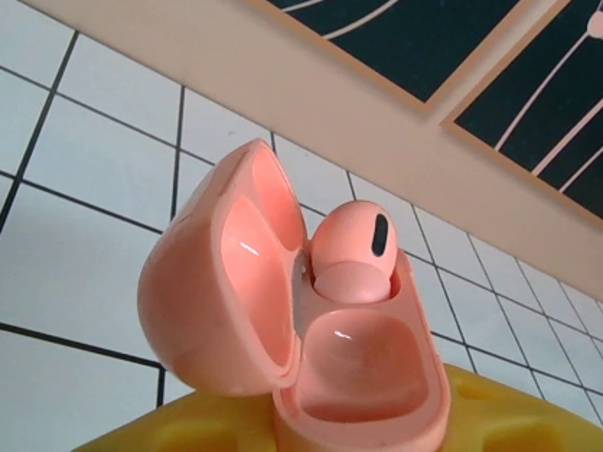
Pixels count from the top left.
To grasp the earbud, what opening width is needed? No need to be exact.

14 millimeters

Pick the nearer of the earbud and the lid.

the lid

